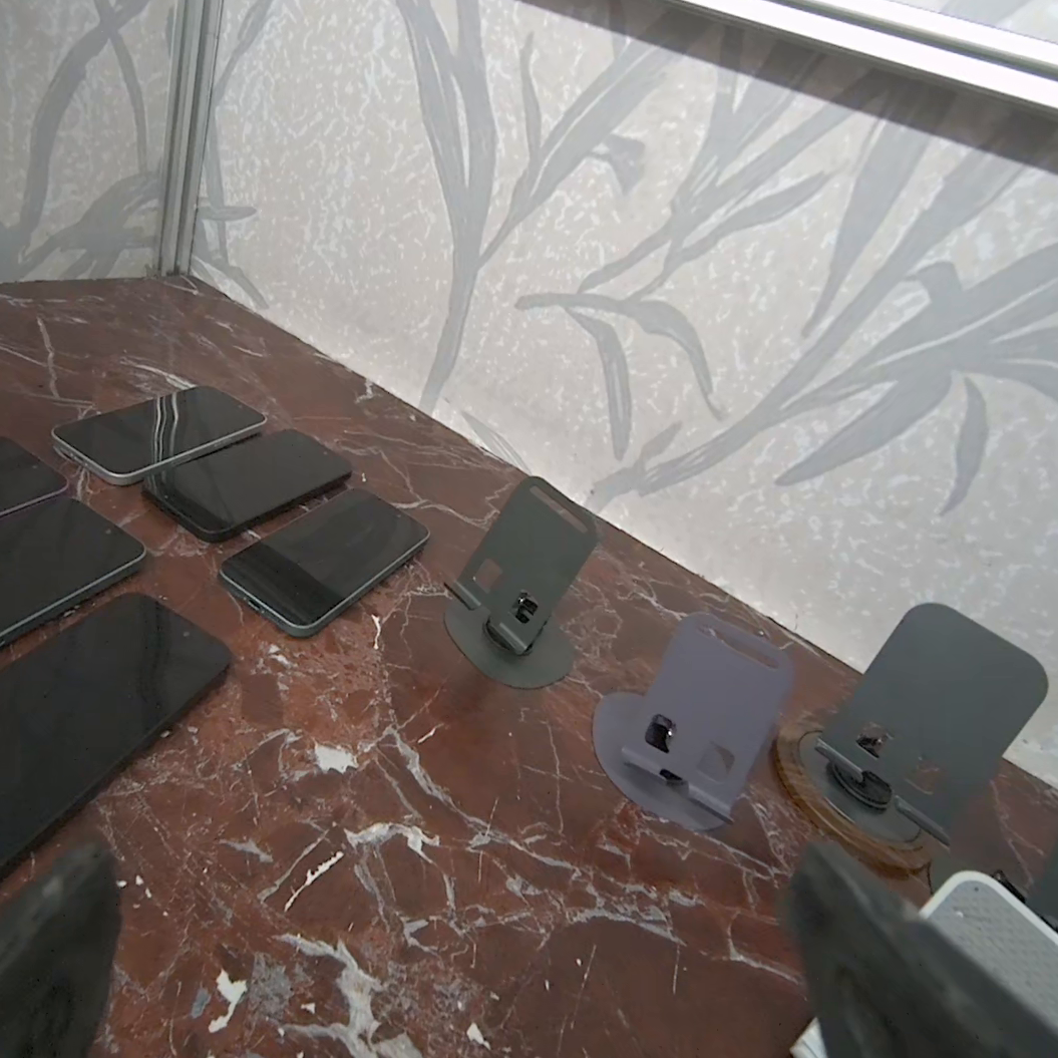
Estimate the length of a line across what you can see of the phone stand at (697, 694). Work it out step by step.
Physical size ~ 10.6 cm
Endpoints: (642, 807), (732, 625)
Size in pixels = sqrt((732 - 642)**2 + (807 - 625)**2) = 203 px
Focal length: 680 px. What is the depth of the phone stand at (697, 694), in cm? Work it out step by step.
Distance from the camera = focal length * physical size / size in pixels = 680 * 10.6 / 203 = 35.5 cm
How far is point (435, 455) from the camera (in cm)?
62.0
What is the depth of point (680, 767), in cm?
34.5
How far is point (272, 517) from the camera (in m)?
0.465
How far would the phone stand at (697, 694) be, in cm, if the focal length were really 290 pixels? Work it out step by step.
Distance from the camera = focal length * physical size / size in pixels = 290 * 10.6 / 203 = 15.1 cm
